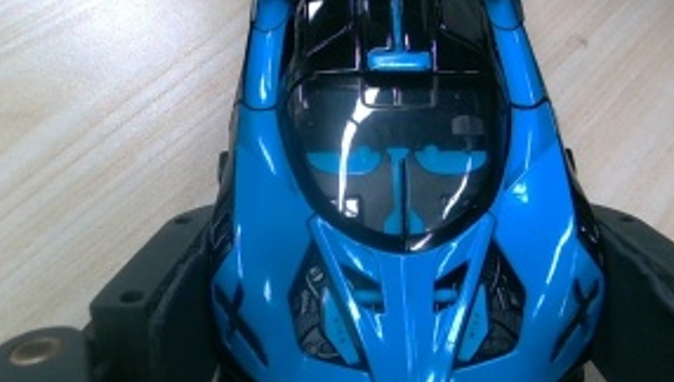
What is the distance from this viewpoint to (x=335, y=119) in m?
0.087

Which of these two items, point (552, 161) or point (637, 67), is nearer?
point (552, 161)

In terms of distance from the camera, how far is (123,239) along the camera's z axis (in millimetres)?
114

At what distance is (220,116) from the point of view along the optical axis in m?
0.133

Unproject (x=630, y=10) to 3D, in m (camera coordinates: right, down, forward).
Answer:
(0.089, -0.055, 0.153)

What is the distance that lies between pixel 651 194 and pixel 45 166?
0.145 meters

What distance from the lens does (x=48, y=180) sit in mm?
123

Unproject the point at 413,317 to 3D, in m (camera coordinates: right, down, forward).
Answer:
(0.011, 0.018, 0.073)

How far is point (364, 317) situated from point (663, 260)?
43 mm

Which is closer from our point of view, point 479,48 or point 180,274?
point 180,274

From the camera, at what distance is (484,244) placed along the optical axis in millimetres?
77

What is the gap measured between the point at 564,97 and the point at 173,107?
0.103 metres

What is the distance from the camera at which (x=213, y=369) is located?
8.0cm

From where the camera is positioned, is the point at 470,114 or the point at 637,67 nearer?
the point at 470,114

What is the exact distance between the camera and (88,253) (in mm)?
113

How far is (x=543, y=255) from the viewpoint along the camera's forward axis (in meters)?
0.076

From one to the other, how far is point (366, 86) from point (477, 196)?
0.087ft
